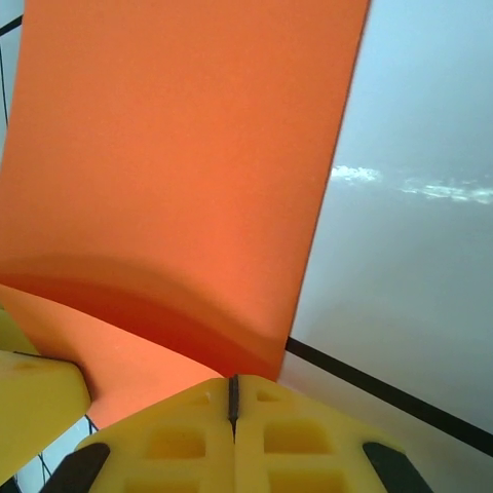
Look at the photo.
(1) Should the hand be moved left or right to match up with the orange paper sheet at (175, 125)?
Solution: Relative to the gripper, the orange paper sheet at (175, 125) is on the left.
(2) Estimate how much forward motion is left before the fingertips draw level with the orange paper sheet at (175, 125).
Solution: The orange paper sheet at (175, 125) lies ahead of the gripper tips, along the gripper axis, by 0.049 metres.
